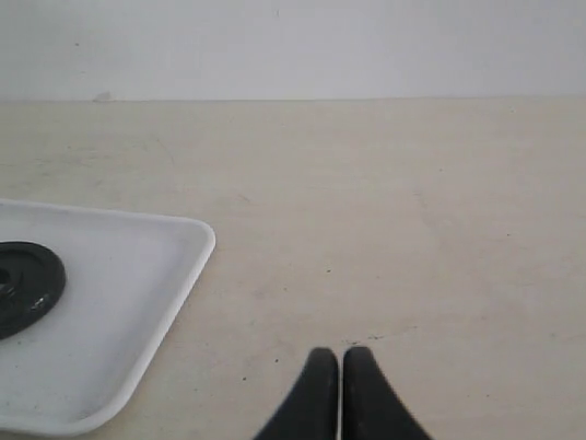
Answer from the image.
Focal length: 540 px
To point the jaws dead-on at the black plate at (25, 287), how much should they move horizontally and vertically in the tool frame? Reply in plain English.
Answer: Shift 20.7 cm left and 8.0 cm down.
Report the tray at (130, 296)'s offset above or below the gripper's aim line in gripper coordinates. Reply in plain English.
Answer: Shift 9.3 cm down.
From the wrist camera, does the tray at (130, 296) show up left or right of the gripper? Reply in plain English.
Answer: Hmm, left.
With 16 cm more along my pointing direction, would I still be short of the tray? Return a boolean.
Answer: True
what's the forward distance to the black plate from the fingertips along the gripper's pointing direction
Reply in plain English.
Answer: 22.2 cm in the pointing direction.
